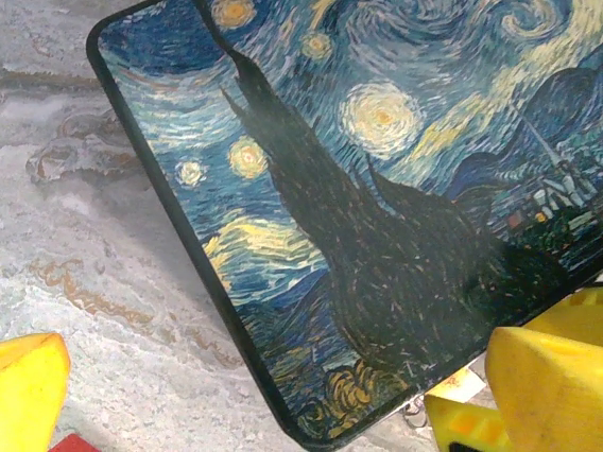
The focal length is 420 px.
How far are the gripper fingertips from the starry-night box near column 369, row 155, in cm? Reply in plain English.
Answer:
The straight-line distance between the gripper tips and the starry-night box near column 369, row 155 is 9.0cm.
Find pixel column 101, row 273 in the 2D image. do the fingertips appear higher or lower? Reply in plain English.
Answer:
The fingertips are lower in the 2D image.
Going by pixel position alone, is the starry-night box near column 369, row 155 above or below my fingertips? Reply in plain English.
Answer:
The starry-night box near column 369, row 155 appears above the fingertips in the photo.
